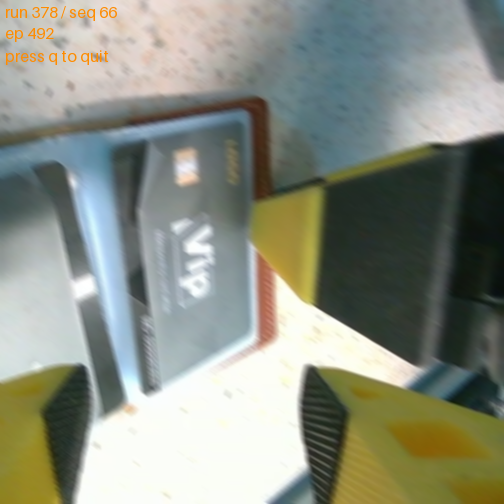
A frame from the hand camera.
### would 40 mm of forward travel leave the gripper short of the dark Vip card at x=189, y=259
Yes.

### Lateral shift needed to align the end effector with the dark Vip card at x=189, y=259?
Left by 2 mm.

